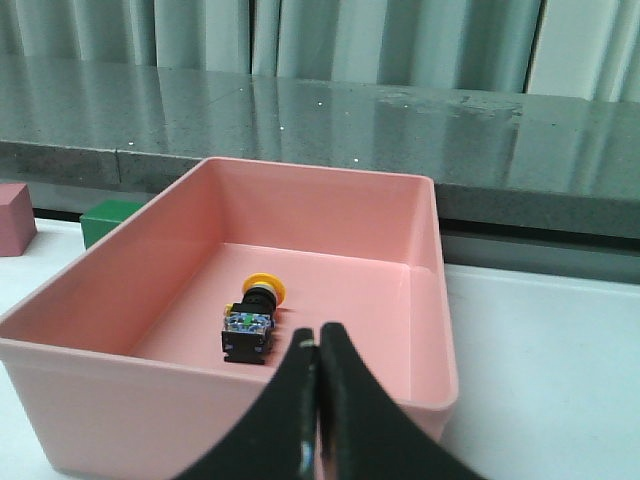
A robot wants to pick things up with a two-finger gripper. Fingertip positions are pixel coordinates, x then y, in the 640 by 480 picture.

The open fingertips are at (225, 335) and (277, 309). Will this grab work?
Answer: No

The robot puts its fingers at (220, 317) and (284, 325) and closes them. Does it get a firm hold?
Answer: Yes

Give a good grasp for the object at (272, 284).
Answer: [[217, 317], [285, 326]]

